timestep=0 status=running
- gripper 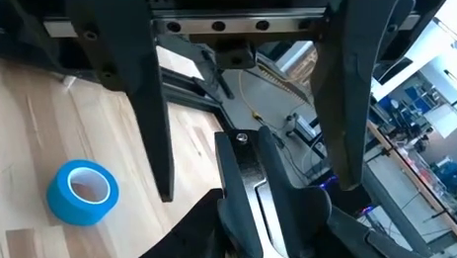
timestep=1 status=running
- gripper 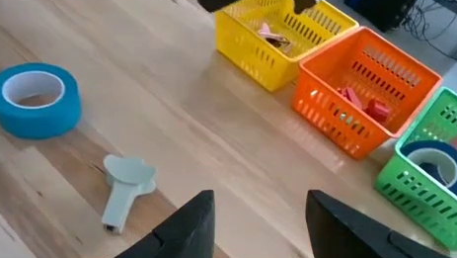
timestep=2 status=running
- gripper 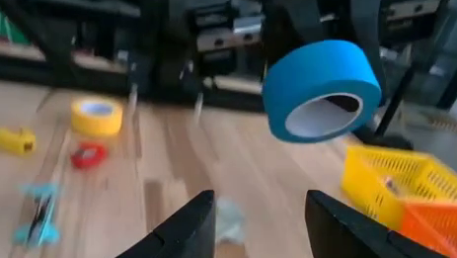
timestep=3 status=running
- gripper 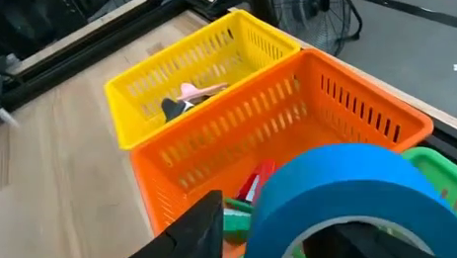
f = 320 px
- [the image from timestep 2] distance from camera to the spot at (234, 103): 0.59 m.
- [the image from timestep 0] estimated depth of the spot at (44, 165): 0.31 m.
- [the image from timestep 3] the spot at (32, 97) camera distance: 0.48 m.
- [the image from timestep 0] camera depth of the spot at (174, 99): 0.58 m.
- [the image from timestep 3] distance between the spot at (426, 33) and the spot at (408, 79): 0.34 m.
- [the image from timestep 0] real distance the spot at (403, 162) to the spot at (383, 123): 0.51 m.
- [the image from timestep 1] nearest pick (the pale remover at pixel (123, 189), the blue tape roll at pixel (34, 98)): The pale remover.
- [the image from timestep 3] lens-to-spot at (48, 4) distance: 2.83 m.
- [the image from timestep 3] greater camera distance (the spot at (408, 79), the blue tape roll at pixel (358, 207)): The spot at (408, 79).
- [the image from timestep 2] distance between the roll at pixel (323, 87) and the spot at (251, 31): 0.09 m.
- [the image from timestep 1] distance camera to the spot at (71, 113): 0.25 m.
